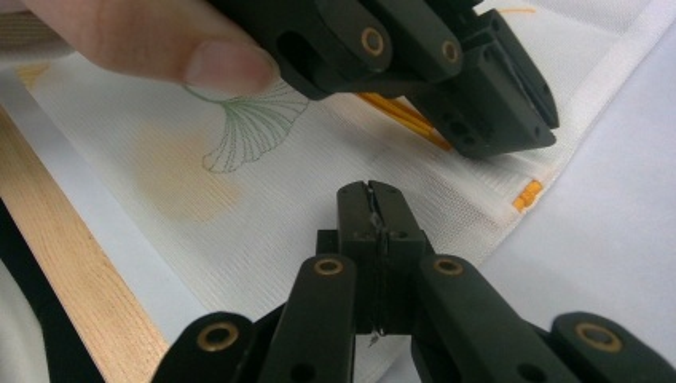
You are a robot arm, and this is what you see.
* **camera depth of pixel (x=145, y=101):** 15 centimeters.
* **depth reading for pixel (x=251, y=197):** 12 centimeters.
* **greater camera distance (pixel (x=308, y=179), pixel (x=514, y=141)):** Pixel (x=308, y=179).
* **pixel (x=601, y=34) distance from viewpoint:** 13 centimeters.
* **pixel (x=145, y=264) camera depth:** 12 centimeters.
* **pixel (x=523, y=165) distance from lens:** 11 centimeters.
